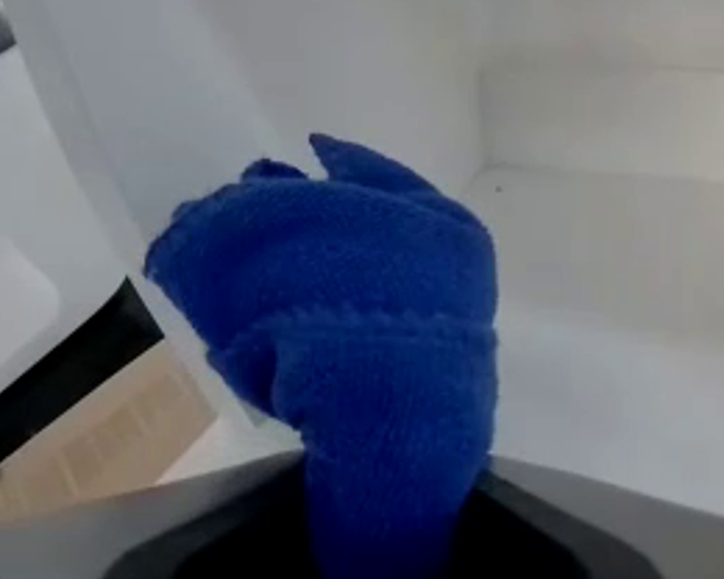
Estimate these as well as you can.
the depth at the cloth at x=352, y=315 in centimetres?
Answer: about 8.3 cm
How far does the spot at x=407, y=299 lie from the point of view of this shot in centimetres?
Answer: about 8.6 cm
Give me the range from the camera to the spot at x=555, y=173. (Unit: centimetres)
Answer: about 23.7 cm
Order the spot at x=630, y=9 and the spot at x=394, y=173 by distance to the camera: which is closest?
Answer: the spot at x=394, y=173
what depth is the spot at x=547, y=424 at
(Unit: centimetres)
Answer: about 12.8 cm
